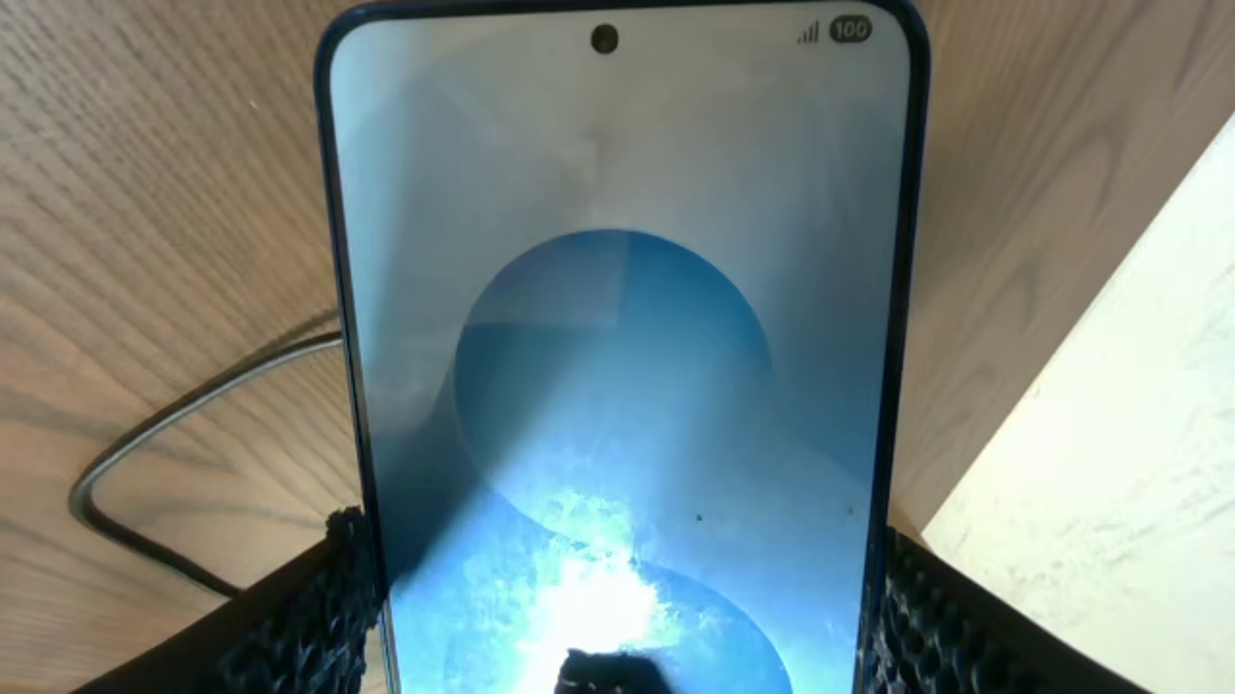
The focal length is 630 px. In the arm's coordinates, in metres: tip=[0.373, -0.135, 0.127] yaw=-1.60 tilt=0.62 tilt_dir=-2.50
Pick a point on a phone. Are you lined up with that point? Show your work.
Phone: pixel (624, 170)
Going straight down, the gripper lands at: (616, 569)
Error right in the picture ≈ 0.012 m
Error up in the picture ≈ 0.051 m
Picture right, in the arm's axes = (cos(yaw), sin(yaw)) = (cos(-1.60), sin(-1.60)) = (-0.029, -1.000)
Picture up, in the arm's axes = (-sin(yaw), cos(yaw)) = (1.000, -0.029)
Move = error right × picture right + error up × picture up = 0.012 × (-0.029, -1.000) + 0.051 × (1.000, -0.029) = (0.051, -0.013) m
Goal = tip + move = (0.373, -0.135) + (0.051, -0.013) = (0.424, -0.148) m
Length of the move = √(0.051² + (-0.013)²) = 0.053 m
Lined up (within 0.02 m)? 0.053 ≥ 0.02, so no
